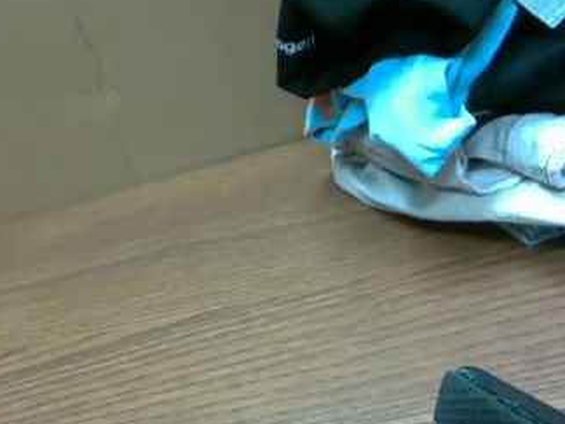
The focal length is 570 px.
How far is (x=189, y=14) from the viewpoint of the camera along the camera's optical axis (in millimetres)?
542

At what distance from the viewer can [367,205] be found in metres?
0.490

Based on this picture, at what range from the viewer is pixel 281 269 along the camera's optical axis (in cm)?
43.7

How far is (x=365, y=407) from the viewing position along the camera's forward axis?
31.7cm

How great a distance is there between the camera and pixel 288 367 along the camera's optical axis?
35.2cm

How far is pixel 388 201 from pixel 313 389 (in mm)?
170

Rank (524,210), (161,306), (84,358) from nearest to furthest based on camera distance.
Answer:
(524,210), (84,358), (161,306)

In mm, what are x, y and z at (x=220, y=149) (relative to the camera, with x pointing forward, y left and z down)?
(628, 70, -70)

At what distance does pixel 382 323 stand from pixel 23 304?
0.303m

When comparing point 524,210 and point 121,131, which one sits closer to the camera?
point 524,210

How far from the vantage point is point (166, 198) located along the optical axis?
1.919 ft

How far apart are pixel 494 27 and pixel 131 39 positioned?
32.9 cm

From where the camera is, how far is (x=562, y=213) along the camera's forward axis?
1.145 feet

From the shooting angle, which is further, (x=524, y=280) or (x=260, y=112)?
(x=260, y=112)

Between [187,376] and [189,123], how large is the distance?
32.0 cm

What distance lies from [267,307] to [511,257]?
6.31 inches

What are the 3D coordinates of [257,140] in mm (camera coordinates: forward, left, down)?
(628, 30, -79)

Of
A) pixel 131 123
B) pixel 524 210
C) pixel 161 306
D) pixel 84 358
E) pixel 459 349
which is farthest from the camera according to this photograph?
pixel 131 123

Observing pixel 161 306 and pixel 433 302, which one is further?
pixel 161 306

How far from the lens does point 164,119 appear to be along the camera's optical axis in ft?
1.962

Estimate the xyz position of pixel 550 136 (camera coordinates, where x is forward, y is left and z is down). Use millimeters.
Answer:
(350, -147, -43)

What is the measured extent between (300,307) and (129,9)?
335mm

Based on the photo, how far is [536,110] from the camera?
367mm
